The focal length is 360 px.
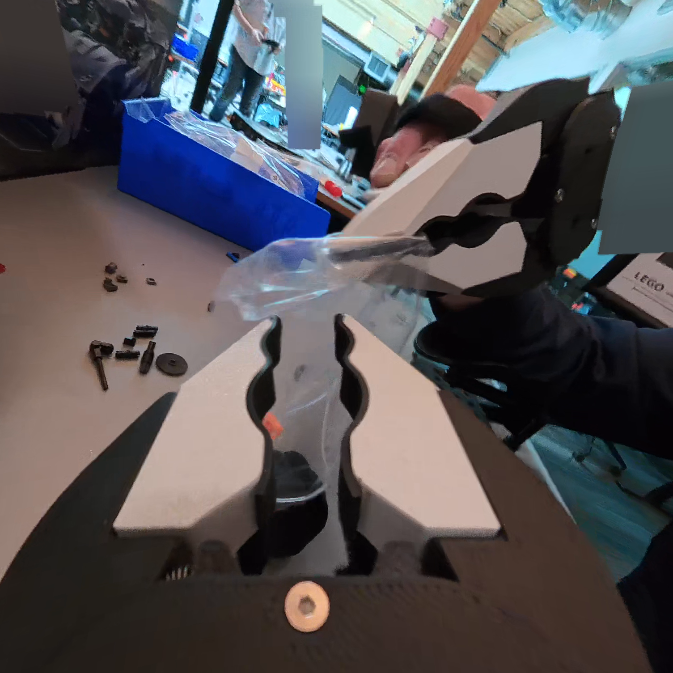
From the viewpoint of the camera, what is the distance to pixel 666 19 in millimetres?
3133

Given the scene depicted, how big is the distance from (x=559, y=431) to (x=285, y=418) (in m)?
3.029

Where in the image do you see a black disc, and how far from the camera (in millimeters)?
(171, 364), 271 millimeters

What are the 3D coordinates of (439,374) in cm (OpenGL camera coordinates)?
(13.5, -5.1, -48.5)

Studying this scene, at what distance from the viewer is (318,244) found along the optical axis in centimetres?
12.8

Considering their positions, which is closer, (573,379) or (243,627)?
(243,627)

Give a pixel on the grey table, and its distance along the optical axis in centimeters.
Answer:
[19, 438], 17.6 centimeters

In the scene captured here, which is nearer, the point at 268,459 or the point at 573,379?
the point at 268,459

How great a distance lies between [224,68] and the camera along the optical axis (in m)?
3.777

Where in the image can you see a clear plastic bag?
(289, 281)

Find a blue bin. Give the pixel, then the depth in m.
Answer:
[214, 192], 0.478 m

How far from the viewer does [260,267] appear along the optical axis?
13.3 cm

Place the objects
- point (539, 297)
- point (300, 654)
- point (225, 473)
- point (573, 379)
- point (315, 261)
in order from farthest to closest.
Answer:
point (573, 379), point (539, 297), point (315, 261), point (225, 473), point (300, 654)

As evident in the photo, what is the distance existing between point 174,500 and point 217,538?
0.010 meters

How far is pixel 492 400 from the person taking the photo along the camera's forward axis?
0.451 metres

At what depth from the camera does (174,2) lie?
48.6 centimetres

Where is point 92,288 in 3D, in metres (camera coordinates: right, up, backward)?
(-0.208, 0.041, -0.295)

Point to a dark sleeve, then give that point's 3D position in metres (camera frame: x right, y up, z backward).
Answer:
[577,369], at (0.245, -0.035, -0.388)

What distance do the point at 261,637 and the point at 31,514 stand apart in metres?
0.179

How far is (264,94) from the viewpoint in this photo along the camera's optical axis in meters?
4.873

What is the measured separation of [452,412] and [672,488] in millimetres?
3221

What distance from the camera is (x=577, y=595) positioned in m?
0.055
